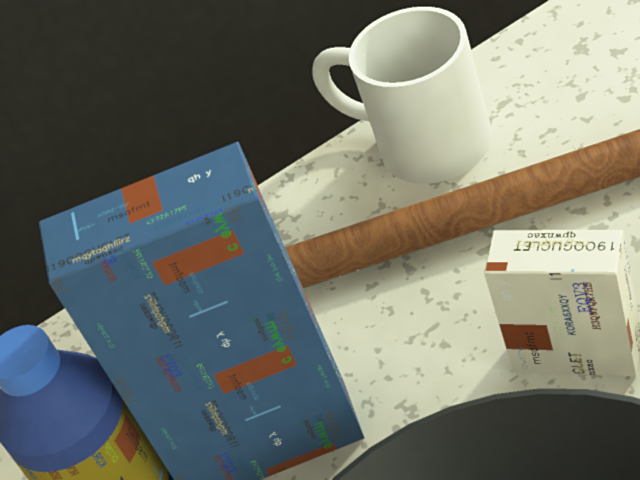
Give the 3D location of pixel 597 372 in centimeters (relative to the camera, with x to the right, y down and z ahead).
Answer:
(13.5, 6.5, 68.0)

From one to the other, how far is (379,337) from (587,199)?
0.455 ft

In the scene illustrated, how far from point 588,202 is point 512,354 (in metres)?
0.119

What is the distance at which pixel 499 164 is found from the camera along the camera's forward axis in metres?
0.800

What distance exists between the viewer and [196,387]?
0.639m

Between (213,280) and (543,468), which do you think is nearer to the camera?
(213,280)

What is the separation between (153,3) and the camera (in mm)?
1063

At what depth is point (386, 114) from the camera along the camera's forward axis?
773 mm

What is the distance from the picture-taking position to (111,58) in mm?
1070

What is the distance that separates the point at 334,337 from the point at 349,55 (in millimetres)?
160

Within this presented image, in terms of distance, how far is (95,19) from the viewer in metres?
1.044

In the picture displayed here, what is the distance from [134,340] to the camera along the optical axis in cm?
60.9

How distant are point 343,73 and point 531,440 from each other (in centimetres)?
61.2

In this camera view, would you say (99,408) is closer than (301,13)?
Yes

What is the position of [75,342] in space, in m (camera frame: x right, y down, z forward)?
(-0.140, 0.059, 0.798)

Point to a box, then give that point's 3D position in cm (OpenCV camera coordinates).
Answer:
(202, 321), at (-5.1, 3.6, 61.2)

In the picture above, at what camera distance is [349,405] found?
2.214 ft

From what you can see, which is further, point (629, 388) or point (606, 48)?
point (606, 48)
